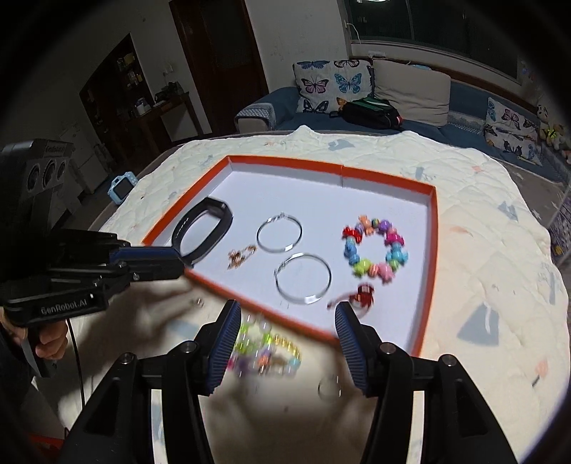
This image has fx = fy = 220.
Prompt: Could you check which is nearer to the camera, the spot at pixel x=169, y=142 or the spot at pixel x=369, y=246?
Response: The spot at pixel x=369, y=246

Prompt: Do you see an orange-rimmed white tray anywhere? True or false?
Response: True

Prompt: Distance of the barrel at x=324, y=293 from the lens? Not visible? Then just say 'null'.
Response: null

